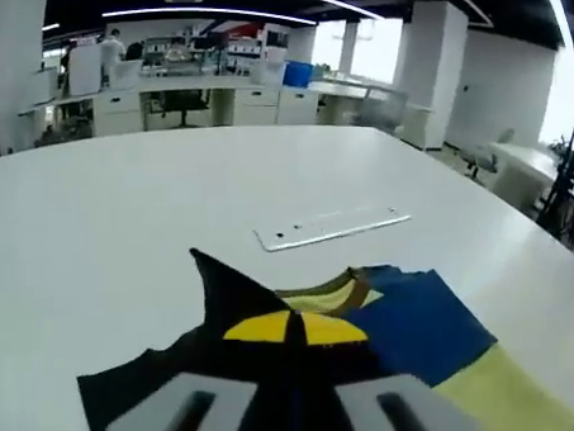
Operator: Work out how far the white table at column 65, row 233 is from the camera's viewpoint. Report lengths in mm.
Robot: Roughly 310 millimetres.
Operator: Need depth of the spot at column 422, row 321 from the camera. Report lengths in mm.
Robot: Roughly 263 millimetres.
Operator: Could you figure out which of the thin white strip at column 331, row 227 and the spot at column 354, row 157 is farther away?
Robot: The spot at column 354, row 157.
